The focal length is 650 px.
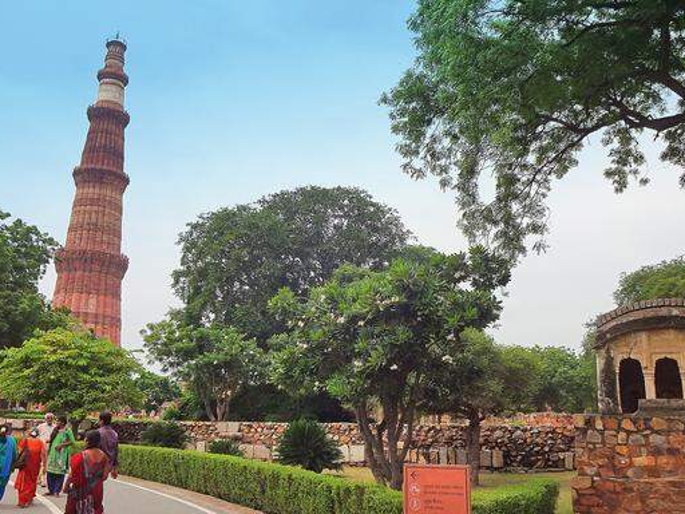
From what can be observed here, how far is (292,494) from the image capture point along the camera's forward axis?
11.2 meters

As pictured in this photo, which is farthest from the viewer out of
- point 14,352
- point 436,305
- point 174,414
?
point 174,414

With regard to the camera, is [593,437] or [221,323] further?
[221,323]

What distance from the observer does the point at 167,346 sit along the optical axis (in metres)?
31.2

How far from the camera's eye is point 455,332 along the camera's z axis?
12896 millimetres

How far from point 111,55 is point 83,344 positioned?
165 ft

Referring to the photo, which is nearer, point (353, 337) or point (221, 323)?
point (353, 337)

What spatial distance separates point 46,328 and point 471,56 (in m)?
28.7

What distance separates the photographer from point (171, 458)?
53.6 feet

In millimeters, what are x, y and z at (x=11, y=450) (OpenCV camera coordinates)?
(-5894, 3441, 11521)

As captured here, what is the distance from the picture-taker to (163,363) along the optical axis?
105 feet

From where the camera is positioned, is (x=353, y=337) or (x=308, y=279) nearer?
(x=353, y=337)

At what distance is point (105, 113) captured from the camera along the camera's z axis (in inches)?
2458

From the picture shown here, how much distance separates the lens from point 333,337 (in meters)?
13.2

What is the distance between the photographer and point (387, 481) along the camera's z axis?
1377 cm

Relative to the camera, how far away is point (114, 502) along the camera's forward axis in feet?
41.1

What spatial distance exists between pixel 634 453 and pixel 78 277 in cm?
5500

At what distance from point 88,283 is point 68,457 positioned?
47.9 m

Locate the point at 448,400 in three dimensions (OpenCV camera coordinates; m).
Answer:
(2.58, 3.49, 15.85)

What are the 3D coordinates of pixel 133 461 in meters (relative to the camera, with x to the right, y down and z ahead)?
(-5.94, 5.79, 18.40)

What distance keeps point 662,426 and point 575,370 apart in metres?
38.1

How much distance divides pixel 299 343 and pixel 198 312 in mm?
25419

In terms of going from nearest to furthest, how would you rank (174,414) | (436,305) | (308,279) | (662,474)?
(662,474)
(436,305)
(174,414)
(308,279)
